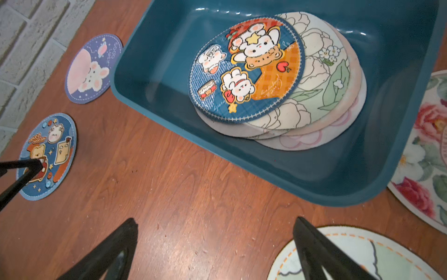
The blue-and-orange bunny coaster @ (245, 69) measures 17.8 cm across.
